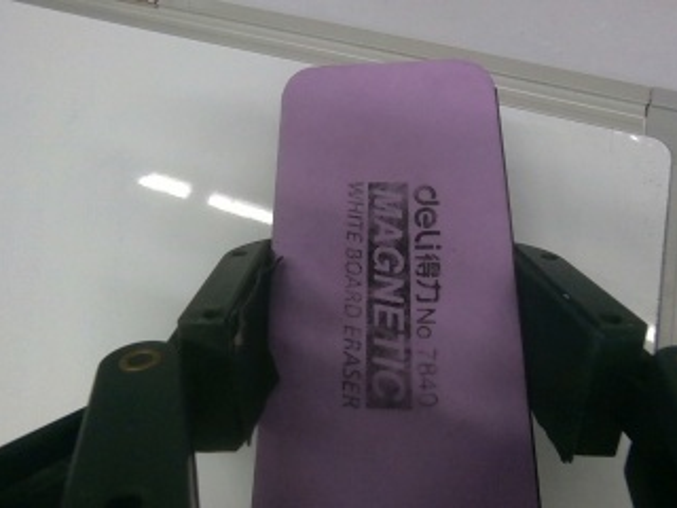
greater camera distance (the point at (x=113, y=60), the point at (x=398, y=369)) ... point at (x=113, y=60)
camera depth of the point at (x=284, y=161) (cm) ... 9.3
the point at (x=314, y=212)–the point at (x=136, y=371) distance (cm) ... 4.2
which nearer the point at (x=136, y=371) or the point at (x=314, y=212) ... point at (x=136, y=371)
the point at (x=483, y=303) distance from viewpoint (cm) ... 8.0
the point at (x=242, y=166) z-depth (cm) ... 14.1
